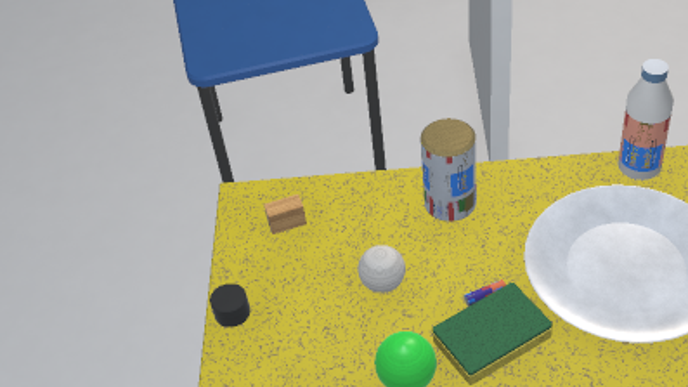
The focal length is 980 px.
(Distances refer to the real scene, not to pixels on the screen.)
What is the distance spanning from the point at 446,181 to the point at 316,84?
1.689 meters

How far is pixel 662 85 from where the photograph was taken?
1.154 metres

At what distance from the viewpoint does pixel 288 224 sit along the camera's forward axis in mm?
1242

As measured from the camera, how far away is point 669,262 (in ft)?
3.757

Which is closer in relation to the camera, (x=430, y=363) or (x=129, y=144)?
(x=430, y=363)

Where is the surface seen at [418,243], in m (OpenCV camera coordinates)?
(0.093, 0.062, 1.211)

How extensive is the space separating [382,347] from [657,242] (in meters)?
0.376

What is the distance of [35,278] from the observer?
2417 mm

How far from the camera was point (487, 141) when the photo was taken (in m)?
2.527

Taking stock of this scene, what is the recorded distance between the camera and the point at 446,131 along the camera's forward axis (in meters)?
1.168

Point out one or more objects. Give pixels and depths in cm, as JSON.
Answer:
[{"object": "can", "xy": [449, 169], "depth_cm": 115.9}, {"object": "plate", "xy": [629, 264], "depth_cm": 115.0}]

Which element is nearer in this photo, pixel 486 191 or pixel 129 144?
pixel 486 191

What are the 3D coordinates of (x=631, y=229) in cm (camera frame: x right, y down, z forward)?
(35.2, 4.4, 118.6)

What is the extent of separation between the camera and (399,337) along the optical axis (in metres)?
1.039

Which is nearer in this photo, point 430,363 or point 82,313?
point 430,363

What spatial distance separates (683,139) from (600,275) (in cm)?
151.3

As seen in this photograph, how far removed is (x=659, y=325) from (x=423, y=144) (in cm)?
33.7

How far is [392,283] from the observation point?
3.717 feet
